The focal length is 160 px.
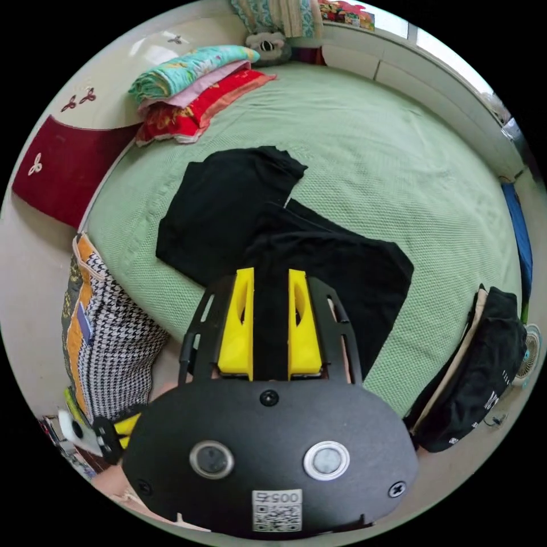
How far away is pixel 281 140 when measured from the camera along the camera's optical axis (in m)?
0.34

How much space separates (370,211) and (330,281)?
0.588 ft

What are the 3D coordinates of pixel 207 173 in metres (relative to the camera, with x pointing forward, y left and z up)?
(0.304, 0.158, 0.239)

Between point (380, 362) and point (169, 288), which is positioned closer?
point (380, 362)

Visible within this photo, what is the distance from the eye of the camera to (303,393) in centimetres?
4.6

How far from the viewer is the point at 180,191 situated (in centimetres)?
32.2

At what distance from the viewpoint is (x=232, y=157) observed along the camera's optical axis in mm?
309

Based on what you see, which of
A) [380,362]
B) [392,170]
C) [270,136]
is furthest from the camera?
[270,136]

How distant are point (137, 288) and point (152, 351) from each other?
53.9cm

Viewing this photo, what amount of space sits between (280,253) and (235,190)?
6.52 inches

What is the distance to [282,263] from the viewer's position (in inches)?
11.19

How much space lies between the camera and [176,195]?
1.070ft

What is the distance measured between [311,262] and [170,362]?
93.7 cm

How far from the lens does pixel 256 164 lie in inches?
11.68

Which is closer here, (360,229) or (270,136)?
(360,229)

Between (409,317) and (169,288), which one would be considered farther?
(169,288)

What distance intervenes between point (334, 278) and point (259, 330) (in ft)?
0.55

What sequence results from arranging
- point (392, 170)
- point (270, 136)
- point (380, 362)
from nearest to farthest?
point (380, 362) → point (392, 170) → point (270, 136)

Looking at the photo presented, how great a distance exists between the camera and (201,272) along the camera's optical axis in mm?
305

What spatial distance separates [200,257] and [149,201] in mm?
295

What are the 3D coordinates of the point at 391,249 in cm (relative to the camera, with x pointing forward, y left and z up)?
(27.2, -23.6, 5.5)

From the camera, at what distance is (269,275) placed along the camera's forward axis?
0.941ft

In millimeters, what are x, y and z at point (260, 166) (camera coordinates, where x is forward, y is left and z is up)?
(295, 34, 237)
